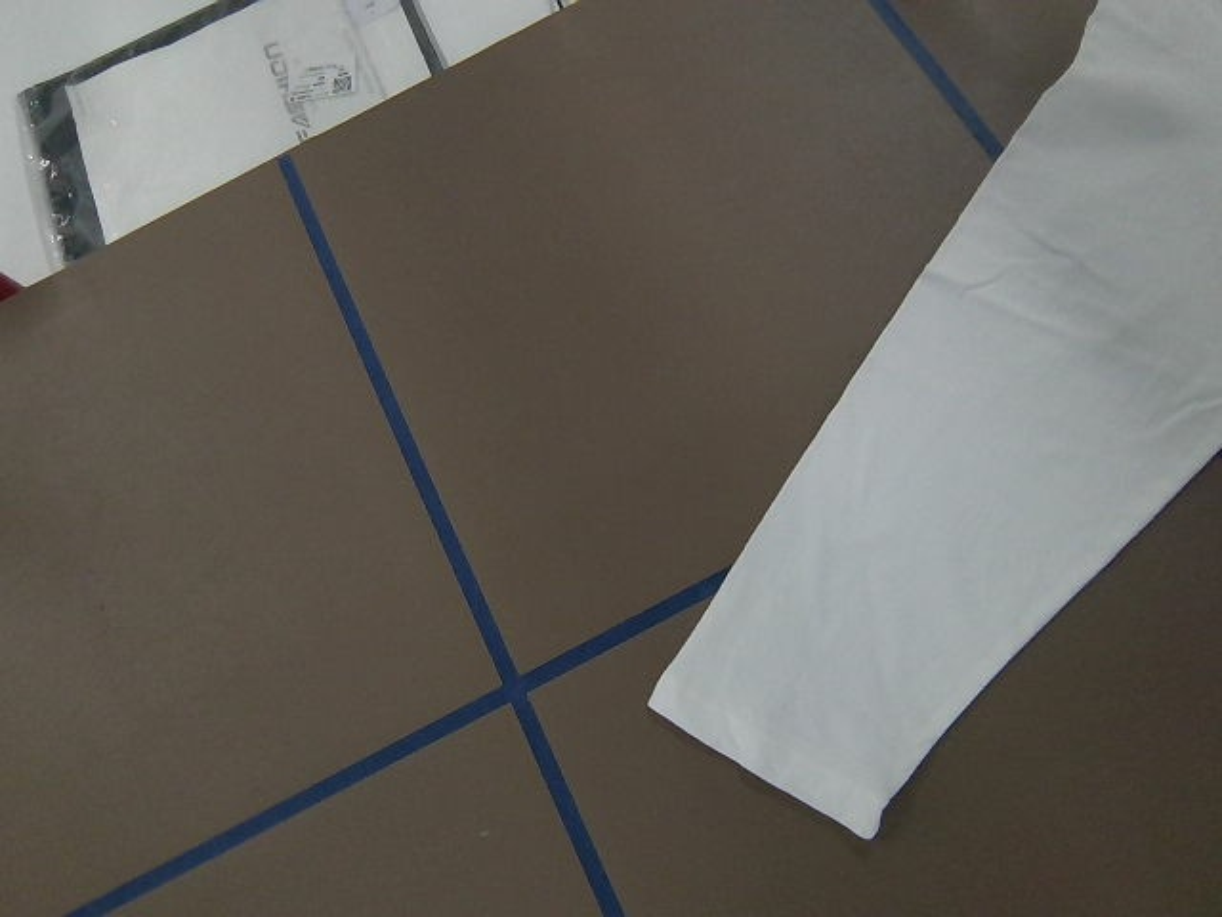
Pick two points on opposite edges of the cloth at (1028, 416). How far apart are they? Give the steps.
Actual size ~ 17.3 cm
Edges: (890, 325), (1162, 505)
Size in pixels = sqrt((1162 - 890)**2 + (505 - 325)**2) = 326 px
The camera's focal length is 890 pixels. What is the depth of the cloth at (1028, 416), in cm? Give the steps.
Depth = focal length * actual size / size in pixels = 890 * 17.3 / 326 = 47.2 cm
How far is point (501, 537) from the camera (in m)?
0.517
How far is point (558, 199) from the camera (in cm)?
57.6
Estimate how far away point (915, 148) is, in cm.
55.2
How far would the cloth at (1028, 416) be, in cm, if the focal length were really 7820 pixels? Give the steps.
Depth = focal length * actual size / size in pixels = 7820 * 17.3 / 326 = 415.0 cm
